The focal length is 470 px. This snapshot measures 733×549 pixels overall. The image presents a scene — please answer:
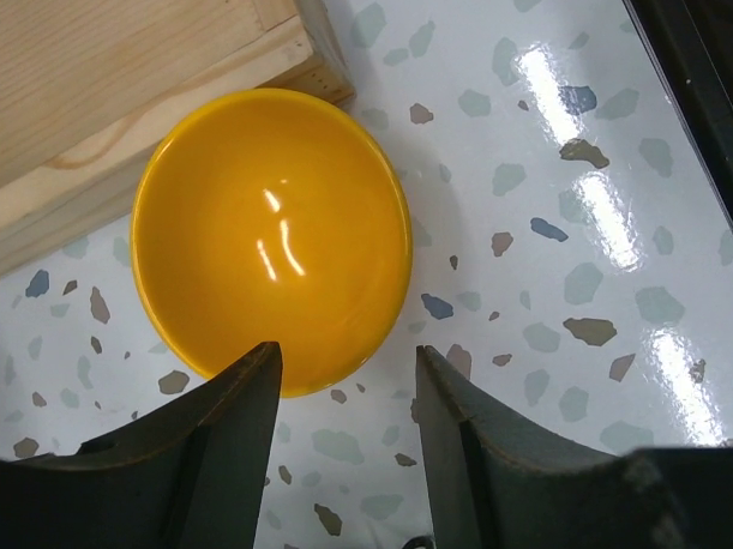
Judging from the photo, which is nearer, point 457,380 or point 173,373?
point 457,380

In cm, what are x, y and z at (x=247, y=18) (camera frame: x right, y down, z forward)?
(-5.5, -11.9, 21.7)

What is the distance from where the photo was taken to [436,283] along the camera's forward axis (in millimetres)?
211

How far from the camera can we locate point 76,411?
274mm

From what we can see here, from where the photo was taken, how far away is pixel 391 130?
0.689ft

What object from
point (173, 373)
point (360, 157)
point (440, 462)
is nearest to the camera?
point (440, 462)

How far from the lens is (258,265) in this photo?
205mm

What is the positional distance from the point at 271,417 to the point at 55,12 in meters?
0.251

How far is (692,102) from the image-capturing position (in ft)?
0.581

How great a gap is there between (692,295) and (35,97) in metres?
0.336

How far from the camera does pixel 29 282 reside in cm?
27.4

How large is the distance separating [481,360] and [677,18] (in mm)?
155

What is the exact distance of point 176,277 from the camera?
19.3cm

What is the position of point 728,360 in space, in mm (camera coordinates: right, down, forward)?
(145, 34, 182)

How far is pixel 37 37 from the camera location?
250 millimetres

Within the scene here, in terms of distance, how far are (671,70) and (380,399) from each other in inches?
7.24

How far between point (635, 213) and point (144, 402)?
262 mm

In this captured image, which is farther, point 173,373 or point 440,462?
point 173,373

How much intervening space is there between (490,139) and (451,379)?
0.414ft

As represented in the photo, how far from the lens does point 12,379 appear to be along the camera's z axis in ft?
0.933

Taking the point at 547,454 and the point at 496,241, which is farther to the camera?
the point at 496,241

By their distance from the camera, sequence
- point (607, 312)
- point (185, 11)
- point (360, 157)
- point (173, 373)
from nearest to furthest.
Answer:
point (360, 157) → point (607, 312) → point (185, 11) → point (173, 373)

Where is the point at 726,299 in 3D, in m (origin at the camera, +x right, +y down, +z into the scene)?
(0.143, 0.010, 0.181)
